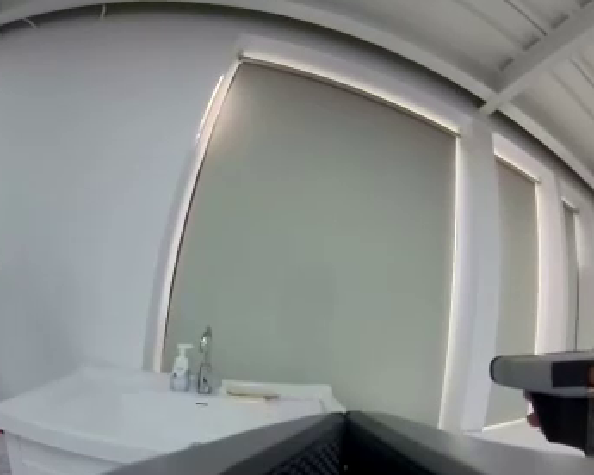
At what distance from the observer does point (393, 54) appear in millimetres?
1583

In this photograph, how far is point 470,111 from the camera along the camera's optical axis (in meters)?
1.614

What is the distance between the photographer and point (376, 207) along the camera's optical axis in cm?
143.5

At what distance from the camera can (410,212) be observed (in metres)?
1.476

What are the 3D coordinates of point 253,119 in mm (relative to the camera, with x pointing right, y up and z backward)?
(-246, 659, -1447)

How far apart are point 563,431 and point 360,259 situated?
1242 mm

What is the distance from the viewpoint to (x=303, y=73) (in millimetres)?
1587

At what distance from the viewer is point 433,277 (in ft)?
4.575

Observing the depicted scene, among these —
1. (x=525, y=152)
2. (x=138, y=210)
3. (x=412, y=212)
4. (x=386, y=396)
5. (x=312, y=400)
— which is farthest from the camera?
(x=525, y=152)

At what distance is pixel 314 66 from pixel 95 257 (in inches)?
61.96

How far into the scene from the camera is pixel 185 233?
1.218m

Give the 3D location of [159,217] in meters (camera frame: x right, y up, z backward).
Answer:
(-0.568, 0.095, -1.051)

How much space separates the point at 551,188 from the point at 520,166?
0.374 m

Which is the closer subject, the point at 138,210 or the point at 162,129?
the point at 138,210

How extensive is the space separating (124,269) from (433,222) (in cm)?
163.2

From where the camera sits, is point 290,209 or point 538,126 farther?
point 538,126

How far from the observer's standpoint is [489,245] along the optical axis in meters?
1.352

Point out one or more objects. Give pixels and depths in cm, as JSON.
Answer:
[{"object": "cabinet", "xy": [111, 427], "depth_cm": 57.8}]
